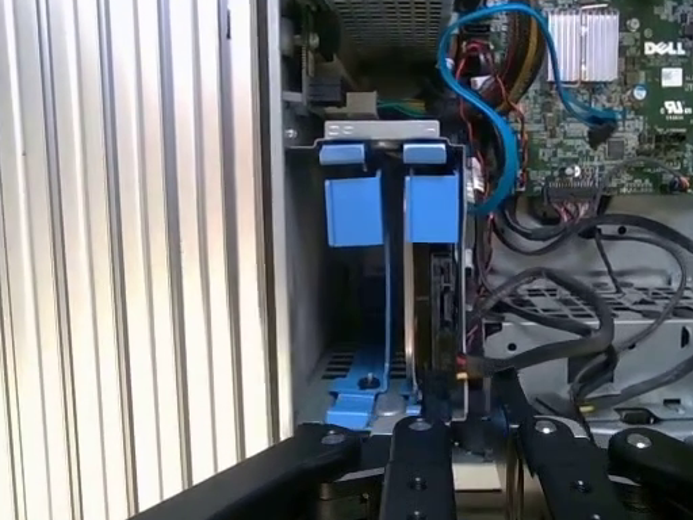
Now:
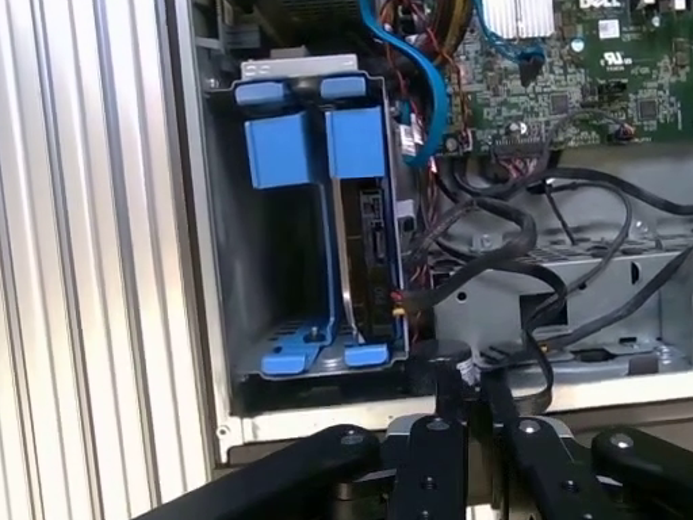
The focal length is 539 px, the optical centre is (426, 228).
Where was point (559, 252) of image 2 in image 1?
[606, 303]
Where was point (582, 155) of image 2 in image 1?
[633, 201]
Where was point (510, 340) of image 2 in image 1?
[555, 393]
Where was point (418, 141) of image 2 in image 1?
[478, 187]
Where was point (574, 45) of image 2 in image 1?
[636, 92]
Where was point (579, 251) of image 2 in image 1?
[627, 304]
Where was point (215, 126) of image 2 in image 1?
[291, 175]
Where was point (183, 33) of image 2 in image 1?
[274, 91]
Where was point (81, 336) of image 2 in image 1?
[127, 342]
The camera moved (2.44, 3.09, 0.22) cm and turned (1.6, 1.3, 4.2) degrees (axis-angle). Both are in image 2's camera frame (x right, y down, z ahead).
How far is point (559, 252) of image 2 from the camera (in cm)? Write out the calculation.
Match in image 1: (606, 303)
Lens distortion: small
Without the rotation = (606, 303) rotated by (-1.6, -1.3, -4.2) degrees = (599, 305)
Disparity in y = 305 - 252 = 53 px
Pixels from centre = 305 - 228 = 77 px
Depth = (focal length * move down - pixels from centre * move ahead) / disparity = (539 * 3.09 - 77 * 0.22) / 53 = (1665.51 - 16.94) / 53 = 1648.57 / 53 = 31.1 cm
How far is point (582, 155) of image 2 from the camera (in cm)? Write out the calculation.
Match in image 1: (633, 201)
Lens distortion: small
Without the rotation = (633, 201) rotated by (-1.6, -1.3, -4.2) degrees = (617, 202)
Disparity in y = 202 - 155 = 47 px
Pixels from centre = 202 - 228 = -26 px
Depth = (focal length * move down - pixels from centre * move ahead) / disparity = (539 * 3.09 - (-26) * 0.22) / 47 = (1665.51 - (-5.72)) / 47 = 1671.23 / 47 = 35.6 cm
